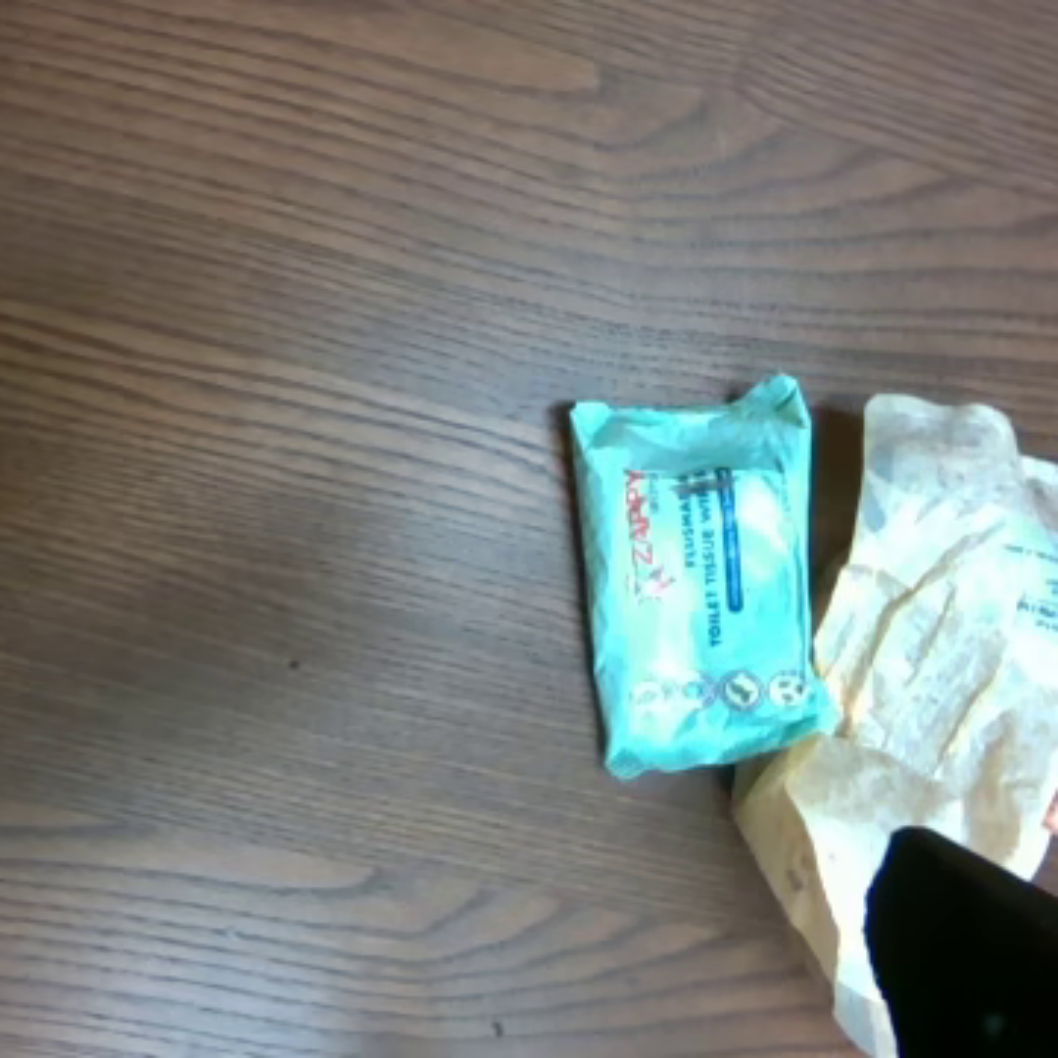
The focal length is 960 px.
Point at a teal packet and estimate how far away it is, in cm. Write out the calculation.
Location: (689, 471)
Endpoints: (689, 408), (722, 762)
Apparent size = √((722 - 689)² + (762 - 408)²) = 356 px
Real size ≈ 11.9 cm
Distance = focal length × real size / apparent size = 960 × 11.9 / 356 = 32.1 cm
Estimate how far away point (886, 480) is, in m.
0.299
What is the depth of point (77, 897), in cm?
32.2
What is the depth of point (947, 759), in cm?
31.9
